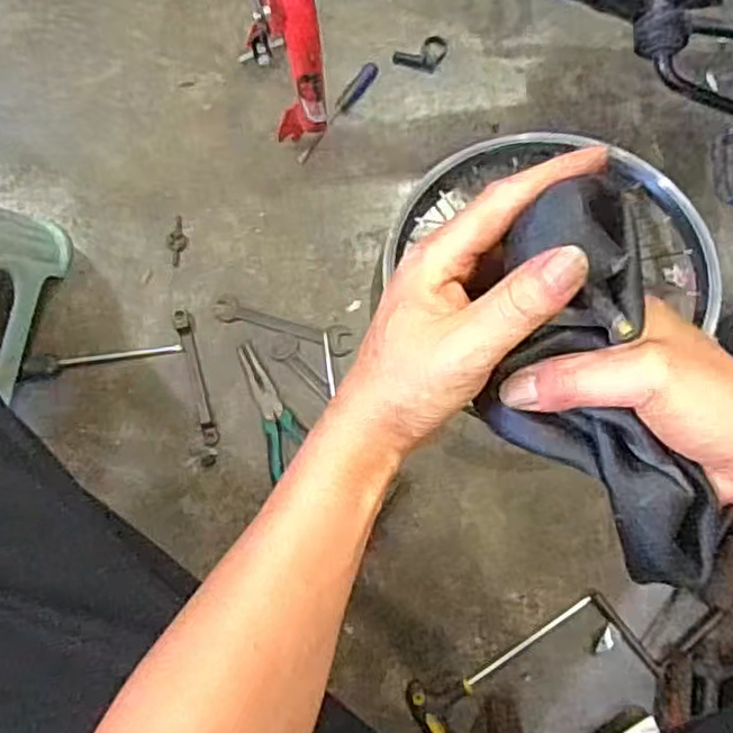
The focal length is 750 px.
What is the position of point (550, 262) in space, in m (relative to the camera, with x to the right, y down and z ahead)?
(0.074, -0.042, 0.301)

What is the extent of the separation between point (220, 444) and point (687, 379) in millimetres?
544

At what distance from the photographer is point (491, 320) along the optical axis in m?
0.314

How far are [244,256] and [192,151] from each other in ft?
0.417

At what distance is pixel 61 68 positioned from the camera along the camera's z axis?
2.632 feet

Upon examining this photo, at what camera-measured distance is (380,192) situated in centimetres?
79.7

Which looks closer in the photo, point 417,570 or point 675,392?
point 675,392

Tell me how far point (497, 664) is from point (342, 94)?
61.3 cm

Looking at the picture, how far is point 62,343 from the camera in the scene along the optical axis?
30.85 inches

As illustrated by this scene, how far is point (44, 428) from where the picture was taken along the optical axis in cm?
74.7

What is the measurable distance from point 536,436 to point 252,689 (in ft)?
0.553

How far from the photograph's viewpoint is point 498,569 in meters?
0.766

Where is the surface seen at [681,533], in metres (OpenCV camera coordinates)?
(0.146, 0.077, 0.346)

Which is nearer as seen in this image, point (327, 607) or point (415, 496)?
point (327, 607)

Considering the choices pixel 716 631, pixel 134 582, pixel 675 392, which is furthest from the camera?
pixel 716 631

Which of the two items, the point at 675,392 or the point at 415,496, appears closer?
the point at 675,392

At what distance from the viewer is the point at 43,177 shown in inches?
31.30

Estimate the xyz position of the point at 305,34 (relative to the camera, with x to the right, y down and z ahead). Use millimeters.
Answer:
(-49, -266, 599)

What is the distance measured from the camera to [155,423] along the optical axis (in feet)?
2.553

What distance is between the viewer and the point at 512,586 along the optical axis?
0.765m

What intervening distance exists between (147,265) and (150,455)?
0.199 metres

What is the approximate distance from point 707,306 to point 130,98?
627 millimetres

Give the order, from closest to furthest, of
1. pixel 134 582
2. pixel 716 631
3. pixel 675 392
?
pixel 675 392, pixel 134 582, pixel 716 631
